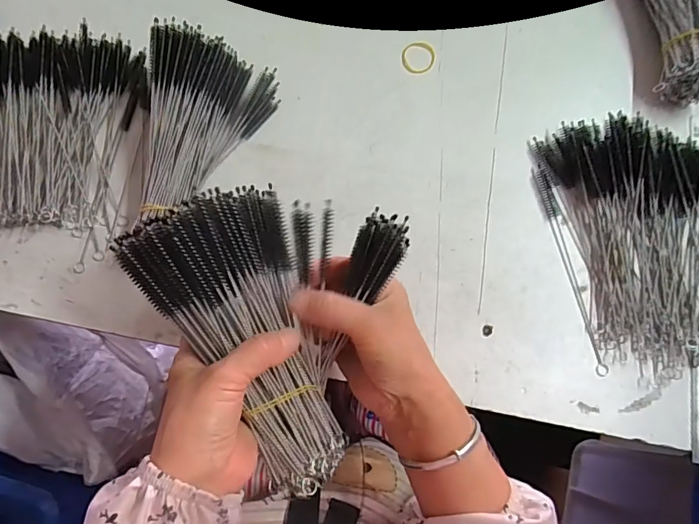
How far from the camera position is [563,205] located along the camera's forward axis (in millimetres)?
442

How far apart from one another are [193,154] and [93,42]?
0.535 feet

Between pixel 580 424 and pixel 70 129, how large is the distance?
0.527 meters

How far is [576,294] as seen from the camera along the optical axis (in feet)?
1.385

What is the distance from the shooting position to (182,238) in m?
0.267

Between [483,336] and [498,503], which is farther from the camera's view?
[483,336]

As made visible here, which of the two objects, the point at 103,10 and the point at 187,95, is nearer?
the point at 187,95

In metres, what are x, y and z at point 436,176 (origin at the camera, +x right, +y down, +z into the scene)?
(0.083, -0.083, 0.448)

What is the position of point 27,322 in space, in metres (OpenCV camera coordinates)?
(-0.408, 0.077, 0.563)

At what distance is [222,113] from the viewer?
429 mm

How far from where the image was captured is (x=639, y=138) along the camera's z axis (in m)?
0.433

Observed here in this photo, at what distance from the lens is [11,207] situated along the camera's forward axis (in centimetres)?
40.4

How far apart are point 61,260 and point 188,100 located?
0.184 metres

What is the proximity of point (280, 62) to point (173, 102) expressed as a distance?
12.6 cm

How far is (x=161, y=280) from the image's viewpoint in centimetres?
27.4

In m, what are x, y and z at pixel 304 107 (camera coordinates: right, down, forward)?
(-0.046, -0.155, 0.461)

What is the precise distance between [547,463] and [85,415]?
2.157 ft

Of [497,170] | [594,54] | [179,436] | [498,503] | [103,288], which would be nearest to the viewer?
[179,436]

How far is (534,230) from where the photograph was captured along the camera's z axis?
437mm

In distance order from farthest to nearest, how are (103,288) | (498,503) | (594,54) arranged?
1. (594,54)
2. (103,288)
3. (498,503)

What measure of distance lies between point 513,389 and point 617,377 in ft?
0.298

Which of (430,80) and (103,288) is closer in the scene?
(103,288)

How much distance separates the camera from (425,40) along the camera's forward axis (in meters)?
0.487
